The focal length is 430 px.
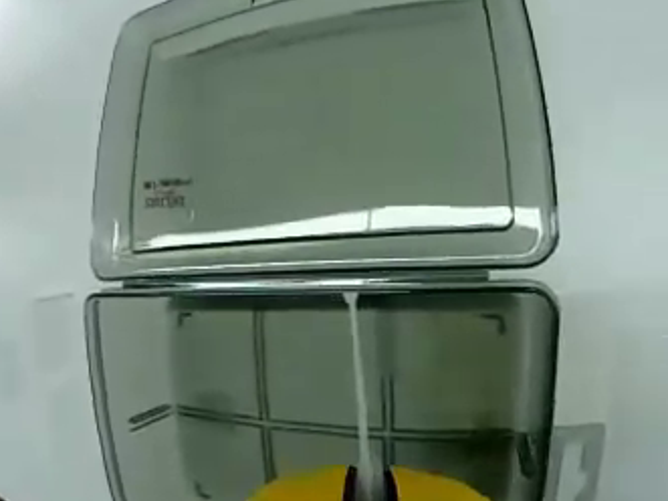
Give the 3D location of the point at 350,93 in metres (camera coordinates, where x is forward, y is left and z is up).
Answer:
(0.154, -0.006, 0.059)

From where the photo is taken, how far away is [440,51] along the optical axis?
0.471 ft

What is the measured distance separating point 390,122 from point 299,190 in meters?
0.041

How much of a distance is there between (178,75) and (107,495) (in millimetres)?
239

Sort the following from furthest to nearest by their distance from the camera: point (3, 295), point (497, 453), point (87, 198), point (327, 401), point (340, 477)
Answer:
1. point (3, 295)
2. point (87, 198)
3. point (327, 401)
4. point (497, 453)
5. point (340, 477)

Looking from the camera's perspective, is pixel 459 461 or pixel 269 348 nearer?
pixel 459 461

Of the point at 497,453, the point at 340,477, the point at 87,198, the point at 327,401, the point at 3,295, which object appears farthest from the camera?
the point at 3,295

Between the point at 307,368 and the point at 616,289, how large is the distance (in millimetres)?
123

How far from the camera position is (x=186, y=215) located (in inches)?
6.08

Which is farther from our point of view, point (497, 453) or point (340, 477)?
point (497, 453)

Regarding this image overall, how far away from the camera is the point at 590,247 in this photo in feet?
0.439

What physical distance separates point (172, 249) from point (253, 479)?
0.108 meters

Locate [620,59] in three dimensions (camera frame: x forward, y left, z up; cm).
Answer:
(13.1, -11.4, 8.0)

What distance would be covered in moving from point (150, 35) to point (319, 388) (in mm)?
169

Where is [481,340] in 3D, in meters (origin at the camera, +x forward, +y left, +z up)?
(0.144, -0.053, -0.032)

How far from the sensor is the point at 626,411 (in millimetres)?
124

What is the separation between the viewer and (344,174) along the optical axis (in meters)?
0.151

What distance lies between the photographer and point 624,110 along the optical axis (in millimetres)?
130

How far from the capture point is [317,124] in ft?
0.512

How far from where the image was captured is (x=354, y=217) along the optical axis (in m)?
0.148

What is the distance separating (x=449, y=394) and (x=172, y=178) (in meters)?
0.134

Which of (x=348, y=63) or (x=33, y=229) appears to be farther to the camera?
(x=33, y=229)

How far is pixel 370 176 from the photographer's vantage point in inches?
5.84
